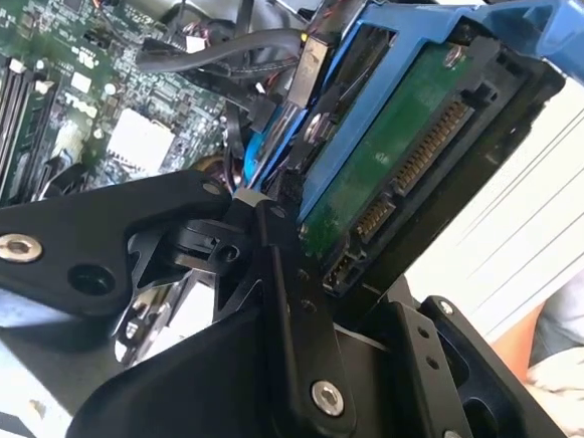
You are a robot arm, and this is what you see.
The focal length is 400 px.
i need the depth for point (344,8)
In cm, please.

20.7 cm.

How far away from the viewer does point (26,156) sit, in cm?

33.4 cm.

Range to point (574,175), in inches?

14.4 in.

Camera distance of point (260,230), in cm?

10.3 cm.

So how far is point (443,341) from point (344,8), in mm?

174 mm.

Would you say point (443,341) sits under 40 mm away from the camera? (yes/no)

No.

